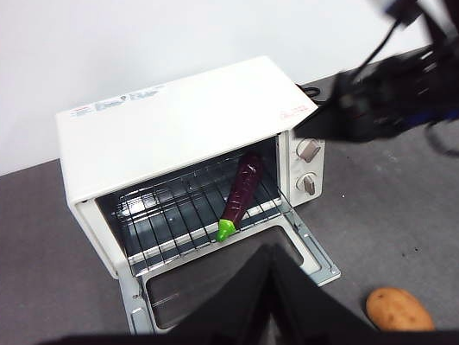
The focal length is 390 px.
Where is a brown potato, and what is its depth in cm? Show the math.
Pixel: (394, 309)
Opposite edges: (367, 309), (424, 309)
Apparent span = 424 - 367 = 57 px
Actual span ≈ 7.4 cm
Distance from the camera = focal length · actual span / apparent span = 390 · 7.4 / 57 = 50.6 cm
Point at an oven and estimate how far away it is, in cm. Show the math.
Pixel: (151, 155)
Opposite edges: (84, 230), (323, 160)
Apparent span = √((323 - 84)² + (230 - 160)²) = 249 px
Actual span ≈ 35.6 cm
Distance from the camera = focal length · actual span / apparent span = 390 · 35.6 / 249 = 55.8 cm
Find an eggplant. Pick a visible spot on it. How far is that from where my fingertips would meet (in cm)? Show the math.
Where the fingertips would meet: at (273, 272), depth ≈ 12.3 cm
Eggplant: at (250, 163), depth ≈ 61.2 cm
Forward = object depth - fingertip depth = 61.2 - 12.3 = 48.9 cm
Right of the fingertips ≈ -3.1 cm
Down from the fingertips ≈ -5.1 cm
Straight-line distance = √(forward² + right² + down²) = √(48.9² + (-3.1)² + (-5.1)²) = 49.3 cm
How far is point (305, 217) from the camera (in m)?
0.699
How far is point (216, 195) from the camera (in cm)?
69.3
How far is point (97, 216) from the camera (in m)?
0.497
